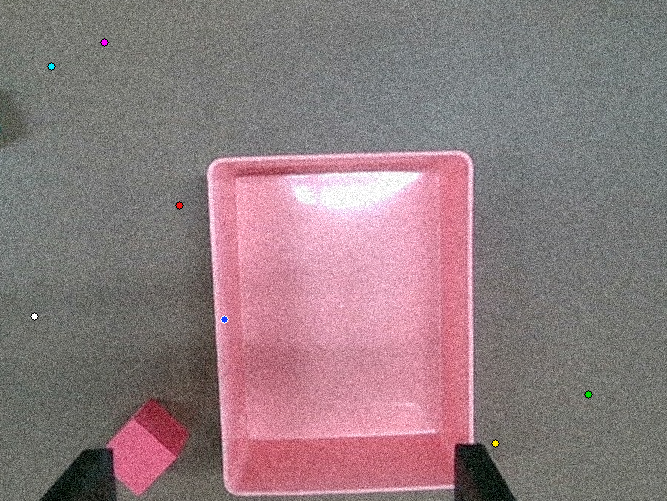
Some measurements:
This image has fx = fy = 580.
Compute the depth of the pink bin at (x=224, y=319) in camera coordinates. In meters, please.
Roughly 0.552 metres
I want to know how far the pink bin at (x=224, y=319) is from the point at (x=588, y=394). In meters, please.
Roughly 0.414 metres
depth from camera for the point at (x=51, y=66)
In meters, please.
Roughly 0.599 metres
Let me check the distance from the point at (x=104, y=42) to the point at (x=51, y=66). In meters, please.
Roughly 0.063 metres
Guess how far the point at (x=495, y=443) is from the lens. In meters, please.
Roughly 0.654 metres
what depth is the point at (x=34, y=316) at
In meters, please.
Roughly 0.630 metres
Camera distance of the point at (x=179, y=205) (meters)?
Roughly 0.618 metres
